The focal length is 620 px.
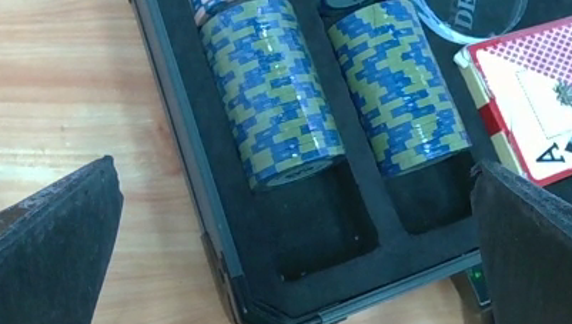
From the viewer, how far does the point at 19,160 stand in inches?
10.45

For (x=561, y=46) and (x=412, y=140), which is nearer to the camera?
(x=412, y=140)

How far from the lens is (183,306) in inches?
10.43

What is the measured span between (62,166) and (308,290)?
0.121 m

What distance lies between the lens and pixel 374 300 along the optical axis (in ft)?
0.750

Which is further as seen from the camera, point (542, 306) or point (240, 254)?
point (240, 254)

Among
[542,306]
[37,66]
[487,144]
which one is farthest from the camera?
[37,66]

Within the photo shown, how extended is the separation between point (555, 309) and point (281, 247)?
0.153 metres

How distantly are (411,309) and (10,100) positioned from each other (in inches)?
7.91

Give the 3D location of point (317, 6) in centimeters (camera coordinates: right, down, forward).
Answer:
(1.3, -6.6, 25.7)

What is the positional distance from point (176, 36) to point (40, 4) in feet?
0.288

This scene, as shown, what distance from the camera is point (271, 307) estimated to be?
22.2cm

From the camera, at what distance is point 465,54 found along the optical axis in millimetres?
255

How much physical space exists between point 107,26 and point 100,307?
0.127m

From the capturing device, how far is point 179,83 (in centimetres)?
23.4

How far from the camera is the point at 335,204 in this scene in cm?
25.8

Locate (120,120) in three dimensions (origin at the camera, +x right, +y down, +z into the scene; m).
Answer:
(-0.074, -0.019, 0.279)

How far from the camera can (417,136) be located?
232 millimetres

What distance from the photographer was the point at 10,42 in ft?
0.911

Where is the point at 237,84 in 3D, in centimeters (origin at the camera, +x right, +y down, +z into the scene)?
(-1.8, -2.9, 22.9)

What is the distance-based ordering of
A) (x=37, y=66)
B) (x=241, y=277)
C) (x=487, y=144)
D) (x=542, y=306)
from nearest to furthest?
(x=542, y=306), (x=241, y=277), (x=487, y=144), (x=37, y=66)

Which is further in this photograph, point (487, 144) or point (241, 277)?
point (487, 144)
